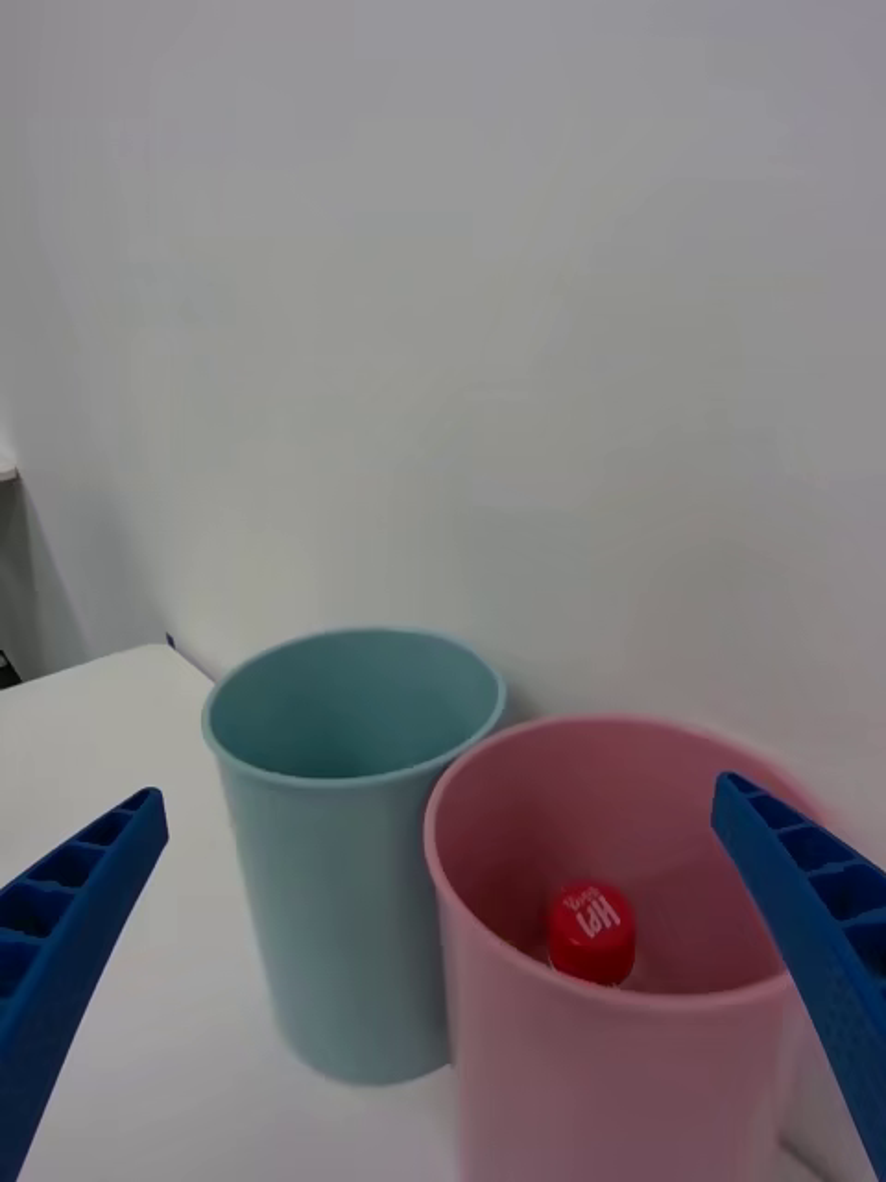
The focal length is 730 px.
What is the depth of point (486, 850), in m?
0.369
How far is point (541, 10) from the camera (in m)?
0.310
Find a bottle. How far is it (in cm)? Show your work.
Pixel: (593, 933)
Endpoints: (549, 929), (635, 938)
Size in pixels = sqrt((635 - 549)^2 + (938 - 929)^2) = 86 px
Physical size: about 4.2 cm
Depth = focal length * physical size / size in pixels = 730 * 4.2 / 86 = 35.7 cm
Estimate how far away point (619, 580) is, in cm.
36.6
